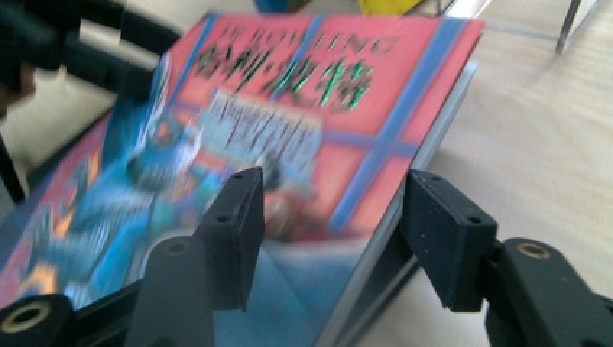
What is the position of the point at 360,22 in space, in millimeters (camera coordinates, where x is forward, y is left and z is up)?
(145, -25, 70)

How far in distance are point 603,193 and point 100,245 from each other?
0.734 feet

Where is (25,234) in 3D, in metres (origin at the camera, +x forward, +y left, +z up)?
(0.154, 0.139, -0.031)

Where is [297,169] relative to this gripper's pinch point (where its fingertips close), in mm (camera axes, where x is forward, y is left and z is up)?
(7, 12, 8)

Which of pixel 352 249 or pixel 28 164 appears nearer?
pixel 352 249

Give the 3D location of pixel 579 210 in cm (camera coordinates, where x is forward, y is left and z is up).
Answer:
(13.9, -12.2, -1.7)

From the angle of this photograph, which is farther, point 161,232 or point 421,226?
point 161,232

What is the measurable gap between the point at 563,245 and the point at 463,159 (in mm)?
57

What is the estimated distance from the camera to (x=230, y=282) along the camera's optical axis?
71 mm

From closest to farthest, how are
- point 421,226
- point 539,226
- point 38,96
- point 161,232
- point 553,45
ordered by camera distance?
1. point 421,226
2. point 161,232
3. point 539,226
4. point 553,45
5. point 38,96

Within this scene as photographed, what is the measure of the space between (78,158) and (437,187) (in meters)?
0.181

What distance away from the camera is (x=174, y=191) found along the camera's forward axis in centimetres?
13.6

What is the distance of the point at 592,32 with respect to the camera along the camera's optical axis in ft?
0.601

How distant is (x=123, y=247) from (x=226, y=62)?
0.103 metres

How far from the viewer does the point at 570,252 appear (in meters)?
0.133

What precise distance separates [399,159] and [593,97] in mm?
141

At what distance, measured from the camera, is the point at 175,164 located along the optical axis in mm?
143

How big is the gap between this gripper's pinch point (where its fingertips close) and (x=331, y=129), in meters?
0.026

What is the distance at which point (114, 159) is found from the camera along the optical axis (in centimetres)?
15.9

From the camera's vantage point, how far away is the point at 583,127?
157mm

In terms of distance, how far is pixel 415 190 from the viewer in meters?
0.086

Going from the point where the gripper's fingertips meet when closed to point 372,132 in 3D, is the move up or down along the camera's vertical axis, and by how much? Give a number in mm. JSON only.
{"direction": "up", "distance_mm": 21}

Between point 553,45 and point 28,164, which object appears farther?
point 28,164

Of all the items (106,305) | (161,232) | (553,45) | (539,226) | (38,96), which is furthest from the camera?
(38,96)

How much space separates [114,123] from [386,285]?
0.546 feet

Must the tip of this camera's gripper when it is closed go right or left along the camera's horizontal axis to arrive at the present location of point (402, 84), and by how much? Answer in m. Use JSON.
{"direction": "right", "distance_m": 0.028}

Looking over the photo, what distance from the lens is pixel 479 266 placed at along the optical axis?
2.76 inches
